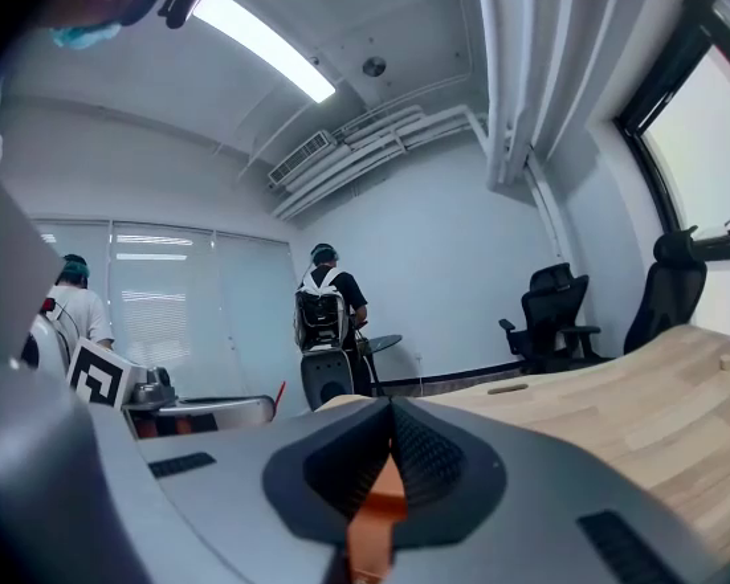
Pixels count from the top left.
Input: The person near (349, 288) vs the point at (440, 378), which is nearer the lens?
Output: Comparing the person near (349, 288) and the point at (440, 378), the smaller distance from the camera belongs to the person near (349, 288).
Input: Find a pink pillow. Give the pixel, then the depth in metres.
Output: This photo doesn't show any pink pillow.
